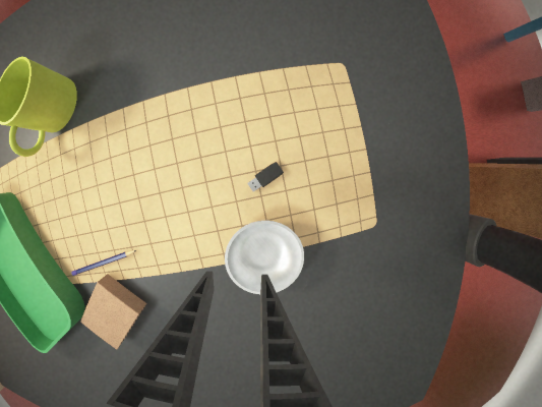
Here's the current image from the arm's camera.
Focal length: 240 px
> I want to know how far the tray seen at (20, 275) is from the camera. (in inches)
About 9.8 in.
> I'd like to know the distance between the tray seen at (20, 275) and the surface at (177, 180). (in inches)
About 14.7 in.
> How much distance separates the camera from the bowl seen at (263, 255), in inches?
About 11.2 in.
